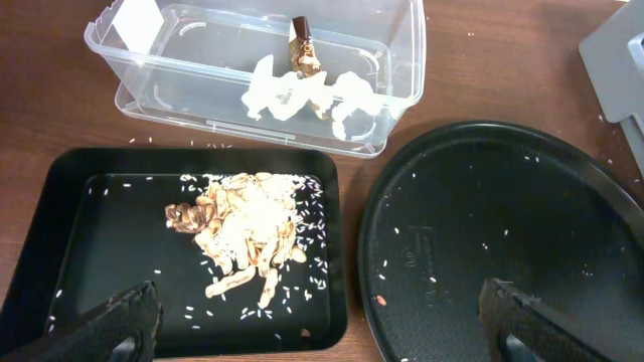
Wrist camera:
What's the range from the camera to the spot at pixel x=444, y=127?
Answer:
39.8cm
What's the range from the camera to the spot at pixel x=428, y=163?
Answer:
39.5cm
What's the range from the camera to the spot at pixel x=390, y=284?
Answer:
32.9cm
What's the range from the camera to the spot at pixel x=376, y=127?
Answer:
35.2cm
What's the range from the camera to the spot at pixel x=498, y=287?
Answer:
8.6cm
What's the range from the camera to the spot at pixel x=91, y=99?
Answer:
38.1cm
